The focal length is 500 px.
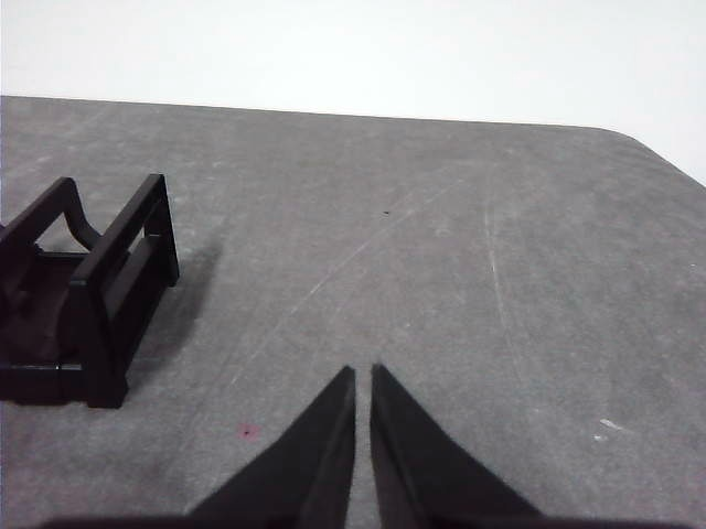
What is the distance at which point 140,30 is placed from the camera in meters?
0.630

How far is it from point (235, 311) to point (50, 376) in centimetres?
10.9

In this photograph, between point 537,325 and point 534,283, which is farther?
point 534,283

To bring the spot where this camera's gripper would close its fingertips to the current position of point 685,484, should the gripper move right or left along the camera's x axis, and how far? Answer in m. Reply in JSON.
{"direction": "right", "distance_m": 0.156}

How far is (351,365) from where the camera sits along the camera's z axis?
29.2 centimetres

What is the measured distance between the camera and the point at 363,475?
233 millimetres

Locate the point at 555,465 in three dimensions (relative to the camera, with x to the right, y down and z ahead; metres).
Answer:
(0.095, 0.100, 0.246)

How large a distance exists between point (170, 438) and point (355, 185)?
32.2 cm

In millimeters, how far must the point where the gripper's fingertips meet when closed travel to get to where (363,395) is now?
157

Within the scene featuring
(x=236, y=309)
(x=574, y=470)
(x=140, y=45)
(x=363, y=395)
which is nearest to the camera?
(x=574, y=470)

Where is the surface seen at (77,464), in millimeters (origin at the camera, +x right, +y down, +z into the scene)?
(-129, 92, 227)

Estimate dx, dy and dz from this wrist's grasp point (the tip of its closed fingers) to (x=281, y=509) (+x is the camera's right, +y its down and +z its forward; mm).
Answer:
(-12, 4, -56)

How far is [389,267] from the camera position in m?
0.383

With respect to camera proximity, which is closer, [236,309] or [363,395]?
[363,395]

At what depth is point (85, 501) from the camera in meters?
0.212

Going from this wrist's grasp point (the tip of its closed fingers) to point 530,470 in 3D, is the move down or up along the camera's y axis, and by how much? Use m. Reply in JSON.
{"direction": "down", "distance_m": 0.071}

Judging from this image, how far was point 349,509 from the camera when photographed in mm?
218

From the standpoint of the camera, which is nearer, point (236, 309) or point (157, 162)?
point (236, 309)

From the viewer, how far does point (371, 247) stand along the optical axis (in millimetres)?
406

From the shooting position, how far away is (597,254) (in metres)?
0.423

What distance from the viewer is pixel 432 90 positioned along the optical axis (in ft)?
2.239

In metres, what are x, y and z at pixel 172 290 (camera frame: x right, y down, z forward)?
(-0.128, 0.019, 0.339)

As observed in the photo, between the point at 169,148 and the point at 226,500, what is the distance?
0.542m

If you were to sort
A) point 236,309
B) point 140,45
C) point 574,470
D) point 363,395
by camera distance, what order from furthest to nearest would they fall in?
point 140,45 → point 236,309 → point 363,395 → point 574,470

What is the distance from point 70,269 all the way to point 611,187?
0.524m

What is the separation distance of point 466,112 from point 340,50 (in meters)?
0.193

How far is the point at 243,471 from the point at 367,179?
0.461 metres
